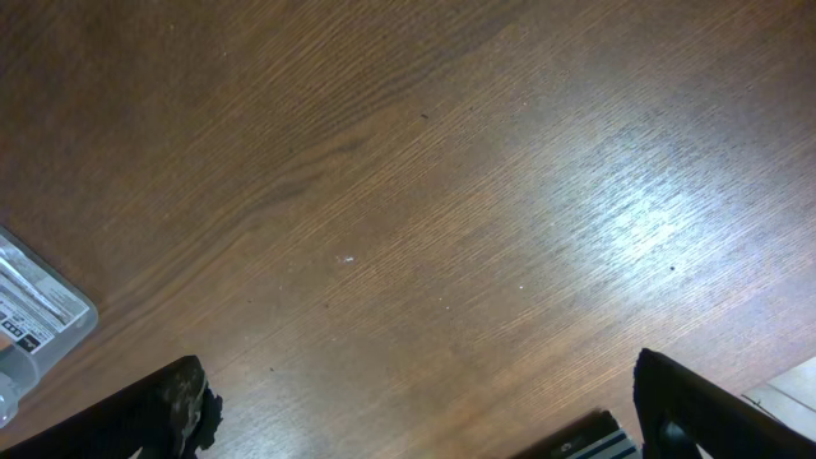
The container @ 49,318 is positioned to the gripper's left.
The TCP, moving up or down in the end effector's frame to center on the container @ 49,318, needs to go 10.0 cm down.
